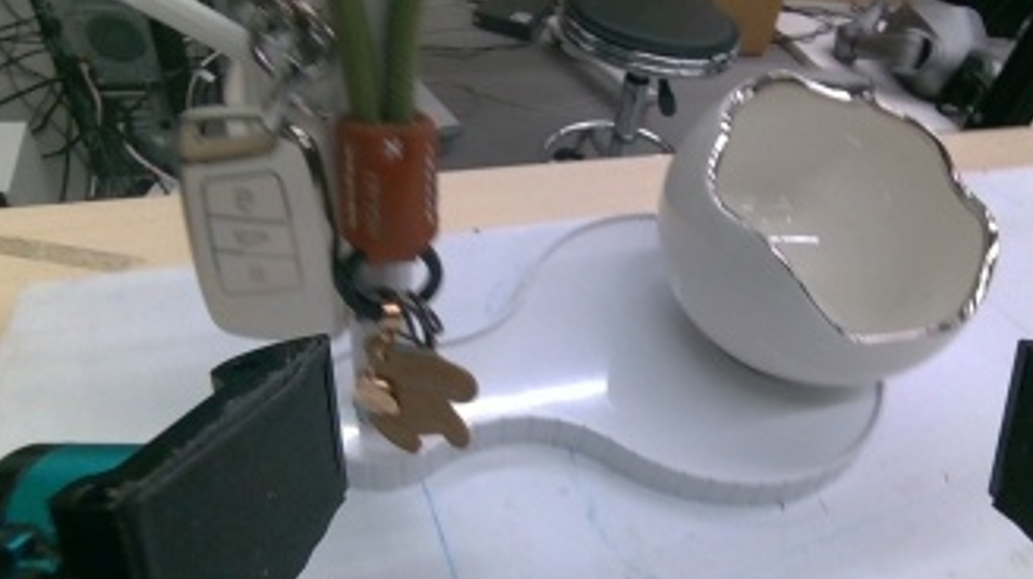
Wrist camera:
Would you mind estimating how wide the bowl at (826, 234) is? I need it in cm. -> about 12.4 cm
